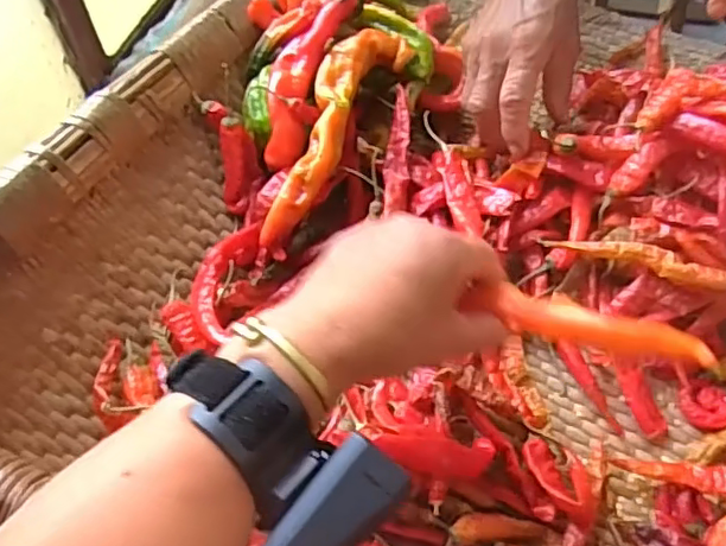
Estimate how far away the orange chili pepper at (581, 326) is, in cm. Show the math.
Endpoints: (474, 296), (717, 360)
True span ≈ 12.1 cm
Span in pixels = √((717 - 474)² + (360 - 296)²) = 251 px
Focal length ≈ 690 px
Distance = focal length × true span / span in pixels = 690 × 12.1 / 251 = 33.3 cm
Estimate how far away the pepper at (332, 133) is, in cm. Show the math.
Endpoints: (400, 35), (259, 244)
True span ≈ 17.5 cm
Span in pixels = √((400 - 259)² + (244 - 35)²) = 252 px
Distance = focal length × true span / span in pixels = 690 × 17.5 / 252 = 47.9 cm
